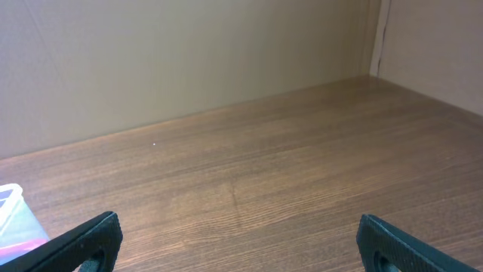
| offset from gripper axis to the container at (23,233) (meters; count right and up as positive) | -0.249, -0.148 |
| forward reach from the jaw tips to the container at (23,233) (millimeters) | 133 |
